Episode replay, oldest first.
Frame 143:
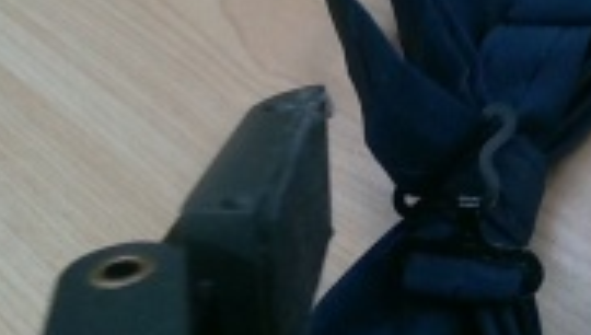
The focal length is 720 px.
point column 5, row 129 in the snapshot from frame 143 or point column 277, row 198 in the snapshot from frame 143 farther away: Point column 5, row 129 in the snapshot from frame 143.
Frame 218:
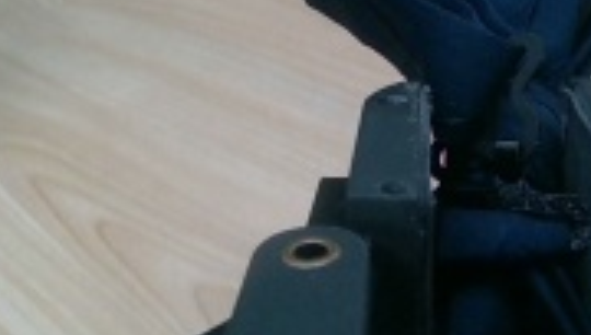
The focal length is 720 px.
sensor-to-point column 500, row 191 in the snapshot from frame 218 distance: 3.8 inches.
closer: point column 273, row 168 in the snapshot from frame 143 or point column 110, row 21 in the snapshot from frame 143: Point column 273, row 168 in the snapshot from frame 143.
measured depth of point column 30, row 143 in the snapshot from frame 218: 13.7 inches.
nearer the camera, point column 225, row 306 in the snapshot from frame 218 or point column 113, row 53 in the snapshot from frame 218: Point column 225, row 306 in the snapshot from frame 218.
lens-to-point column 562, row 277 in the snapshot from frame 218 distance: 3.5 inches.
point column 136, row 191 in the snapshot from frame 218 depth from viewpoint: 12.0 inches.
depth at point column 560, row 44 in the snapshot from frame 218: 4.1 inches.
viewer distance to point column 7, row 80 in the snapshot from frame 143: 8.1 inches.
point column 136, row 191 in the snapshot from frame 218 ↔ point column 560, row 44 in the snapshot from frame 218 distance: 9.0 inches.
